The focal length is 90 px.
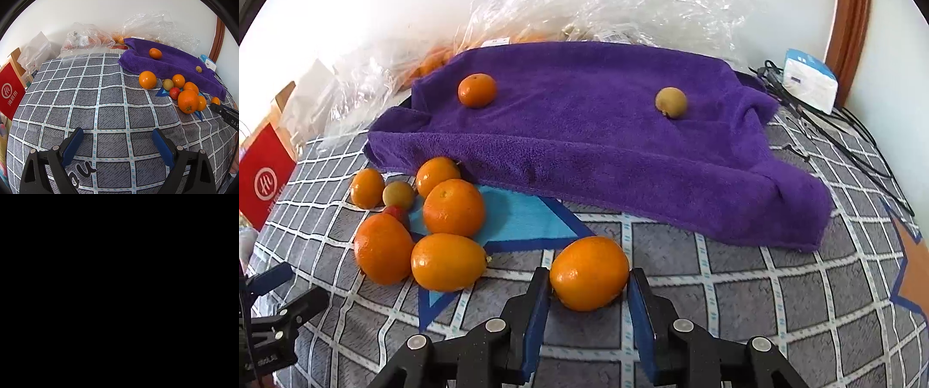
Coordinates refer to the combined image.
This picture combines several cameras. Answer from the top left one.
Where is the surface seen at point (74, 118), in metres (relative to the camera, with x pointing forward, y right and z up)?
(0.121, -0.062, -0.021)

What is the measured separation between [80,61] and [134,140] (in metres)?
0.223

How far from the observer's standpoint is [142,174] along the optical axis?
0.077 meters

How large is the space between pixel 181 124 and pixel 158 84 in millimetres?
91

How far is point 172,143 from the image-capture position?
2.80 inches

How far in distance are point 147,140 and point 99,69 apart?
6.67 inches

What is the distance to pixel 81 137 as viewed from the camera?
9.9 cm

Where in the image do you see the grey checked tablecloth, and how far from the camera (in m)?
(95, 98), 0.144 m

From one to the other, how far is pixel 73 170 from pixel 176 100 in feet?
0.634

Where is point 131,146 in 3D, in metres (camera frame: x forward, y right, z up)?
(0.100, 0.016, -0.051)

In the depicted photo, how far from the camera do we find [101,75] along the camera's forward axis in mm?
182

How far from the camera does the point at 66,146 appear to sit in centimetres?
6.7

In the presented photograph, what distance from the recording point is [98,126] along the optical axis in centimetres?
11.6

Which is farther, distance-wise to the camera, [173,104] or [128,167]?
[173,104]

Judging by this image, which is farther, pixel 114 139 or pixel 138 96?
pixel 138 96

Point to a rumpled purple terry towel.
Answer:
(171, 62)

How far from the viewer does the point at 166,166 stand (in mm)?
80

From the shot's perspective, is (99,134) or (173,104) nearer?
(99,134)

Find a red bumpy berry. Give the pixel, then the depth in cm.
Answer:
(175, 93), 14.1 cm

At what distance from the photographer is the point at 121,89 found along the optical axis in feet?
0.502
